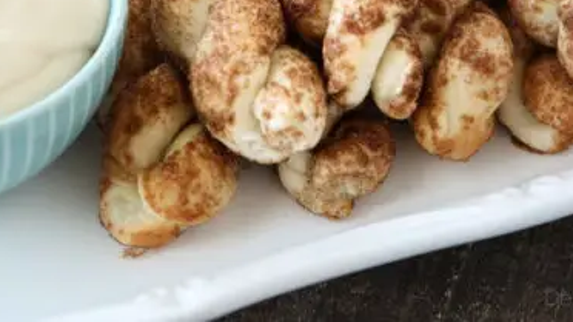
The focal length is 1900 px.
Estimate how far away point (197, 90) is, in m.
0.500
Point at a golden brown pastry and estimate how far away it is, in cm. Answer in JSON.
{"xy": [160, 164], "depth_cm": 50.3}
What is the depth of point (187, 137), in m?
0.508
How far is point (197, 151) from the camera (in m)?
0.504
